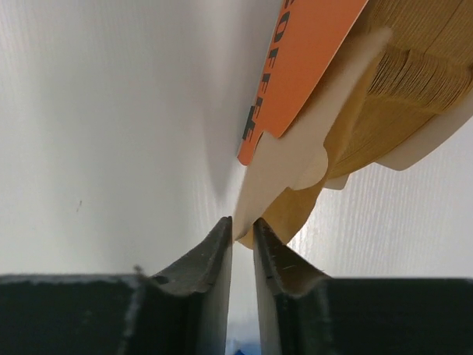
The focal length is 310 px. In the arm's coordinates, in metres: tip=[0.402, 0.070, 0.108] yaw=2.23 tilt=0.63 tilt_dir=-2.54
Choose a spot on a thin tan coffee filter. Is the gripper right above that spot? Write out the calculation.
Thin tan coffee filter: at (428, 70)
Going straight down, the gripper lands at: (239, 193)
Error right in the image ~ 0.069 m
Error up in the image ~ 0.068 m
Image right, in the arm's axes = (cos(yaw), sin(yaw)) = (cos(2.23), sin(2.23)) = (-0.612, 0.790)
Image up, in the arm's axes = (-sin(yaw), cos(yaw)) = (-0.790, -0.612)
Move = error right * image right + error up * image up = 0.069 * (-0.612, 0.790) + 0.068 * (-0.790, -0.612) = (-0.096, 0.013) m
Target = tip + move = (0.402, 0.070) + (-0.096, 0.013) = (0.306, 0.083) m
Distance to move = sqrt((-0.096)**2 + 0.013**2) = 0.097 m
Lined up (within 0.02 m)? 0.097 >= 0.02, so no
